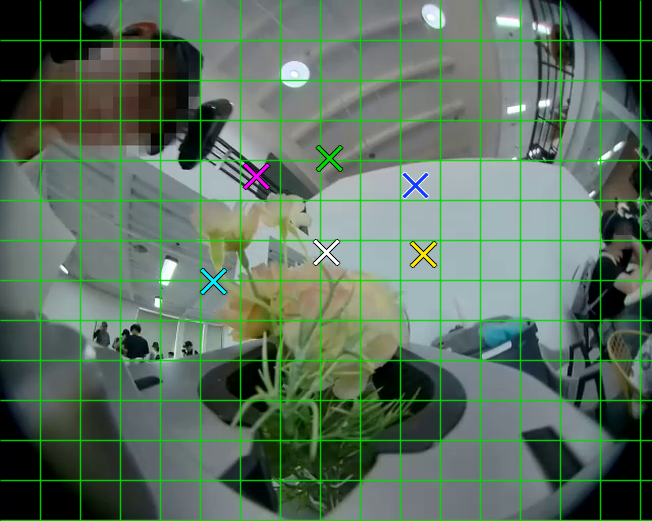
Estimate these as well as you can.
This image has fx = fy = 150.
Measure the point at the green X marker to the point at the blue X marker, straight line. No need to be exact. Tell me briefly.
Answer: Around 4.1 m, point to point.
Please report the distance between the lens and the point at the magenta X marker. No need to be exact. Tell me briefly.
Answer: I'd estimate 2.2 m.
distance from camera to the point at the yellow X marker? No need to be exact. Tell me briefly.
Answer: Estimated at 1.4 m.
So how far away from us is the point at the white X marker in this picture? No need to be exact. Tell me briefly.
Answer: I'd estimate 2.1 m.
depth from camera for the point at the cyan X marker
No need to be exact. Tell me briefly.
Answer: That's 2.8 m.
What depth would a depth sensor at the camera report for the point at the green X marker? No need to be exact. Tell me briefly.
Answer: Estimated at 4.7 m.
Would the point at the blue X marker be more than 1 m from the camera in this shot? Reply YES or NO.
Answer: YES
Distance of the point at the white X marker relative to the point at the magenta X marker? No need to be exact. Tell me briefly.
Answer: It's about 1.7 m.
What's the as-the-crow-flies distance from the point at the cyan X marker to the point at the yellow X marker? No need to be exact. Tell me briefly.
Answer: Looks like 3.7 m.
